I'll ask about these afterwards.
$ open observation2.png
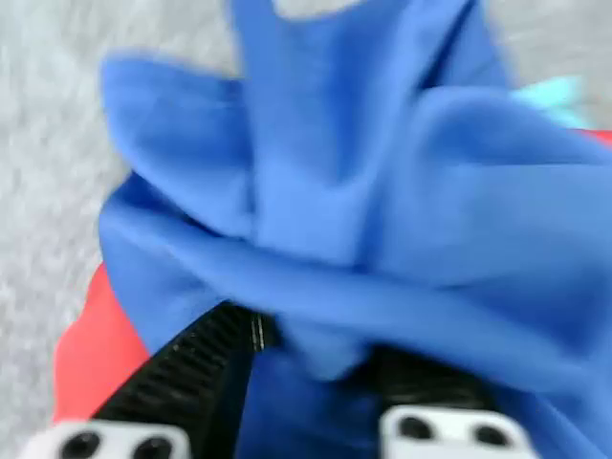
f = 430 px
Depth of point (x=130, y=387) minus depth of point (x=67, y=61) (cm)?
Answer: approx. -5.8 centimeters
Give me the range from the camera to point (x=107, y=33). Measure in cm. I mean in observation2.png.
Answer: approx. 14.3 centimeters
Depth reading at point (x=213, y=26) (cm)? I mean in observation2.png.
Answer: approx. 14.4 centimeters
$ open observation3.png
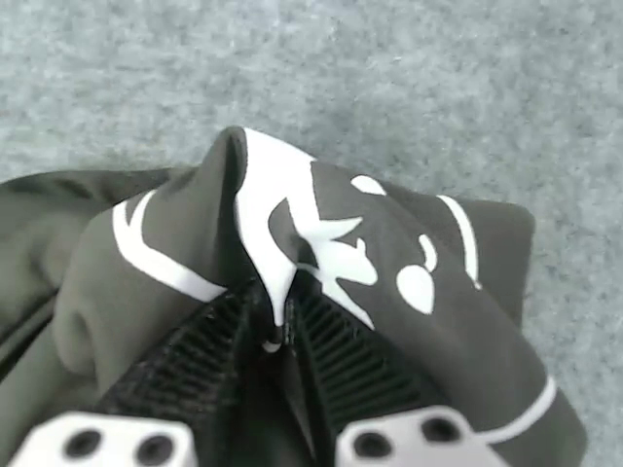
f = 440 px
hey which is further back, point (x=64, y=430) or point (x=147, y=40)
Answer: point (x=147, y=40)
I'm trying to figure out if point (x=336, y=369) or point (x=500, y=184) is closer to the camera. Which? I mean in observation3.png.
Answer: point (x=336, y=369)
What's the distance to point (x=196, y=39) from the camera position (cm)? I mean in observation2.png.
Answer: approx. 14.5 centimeters
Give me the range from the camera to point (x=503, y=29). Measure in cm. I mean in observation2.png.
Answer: approx. 15.1 centimeters
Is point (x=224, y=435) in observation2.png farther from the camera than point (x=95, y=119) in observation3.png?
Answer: no
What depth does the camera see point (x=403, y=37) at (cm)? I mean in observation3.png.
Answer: approx. 15.1 centimeters
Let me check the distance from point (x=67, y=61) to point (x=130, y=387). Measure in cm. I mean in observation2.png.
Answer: approx. 11.2 centimeters
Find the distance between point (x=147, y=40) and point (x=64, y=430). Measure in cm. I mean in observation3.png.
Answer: approx. 11.5 centimeters
